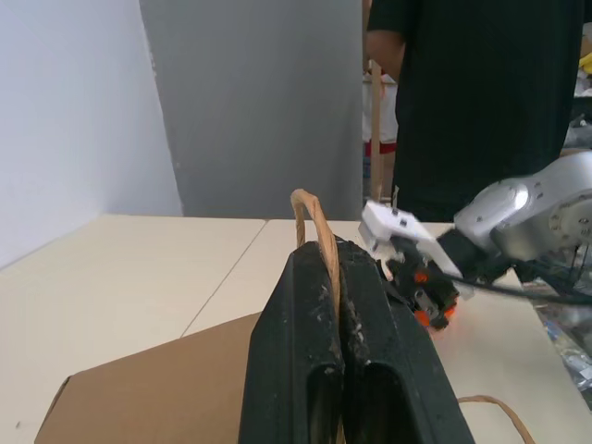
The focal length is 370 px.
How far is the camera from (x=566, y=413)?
0.290m

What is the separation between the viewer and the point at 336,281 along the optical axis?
0.225 feet

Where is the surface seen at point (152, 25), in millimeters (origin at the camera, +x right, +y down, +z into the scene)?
(-328, -450, 817)

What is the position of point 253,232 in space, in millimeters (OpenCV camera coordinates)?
(-73, 16, 624)

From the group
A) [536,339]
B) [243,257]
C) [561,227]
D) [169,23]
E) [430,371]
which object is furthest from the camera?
[169,23]

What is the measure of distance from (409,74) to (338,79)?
0.623ft

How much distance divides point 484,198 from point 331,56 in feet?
2.204

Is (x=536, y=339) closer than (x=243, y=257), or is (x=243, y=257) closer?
(x=536, y=339)

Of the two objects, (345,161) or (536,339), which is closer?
(536,339)

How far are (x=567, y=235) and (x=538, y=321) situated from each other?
0.533 ft

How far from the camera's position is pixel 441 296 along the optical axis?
286mm

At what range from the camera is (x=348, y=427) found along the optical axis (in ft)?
0.201

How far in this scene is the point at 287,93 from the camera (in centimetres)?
87.8

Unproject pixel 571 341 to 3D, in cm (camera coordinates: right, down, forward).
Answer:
(83.9, 36.3, 110.3)

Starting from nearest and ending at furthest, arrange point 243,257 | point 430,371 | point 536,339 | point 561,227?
point 430,371 < point 561,227 < point 536,339 < point 243,257

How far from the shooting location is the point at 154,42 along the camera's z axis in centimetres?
83.0

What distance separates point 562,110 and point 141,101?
89.4cm

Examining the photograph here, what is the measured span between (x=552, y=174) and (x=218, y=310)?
0.365 metres

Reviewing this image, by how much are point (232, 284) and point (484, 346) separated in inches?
11.98

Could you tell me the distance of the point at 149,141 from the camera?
86.1 centimetres

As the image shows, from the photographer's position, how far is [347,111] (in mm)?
910

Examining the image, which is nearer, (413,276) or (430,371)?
(430,371)

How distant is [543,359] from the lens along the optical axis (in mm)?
336
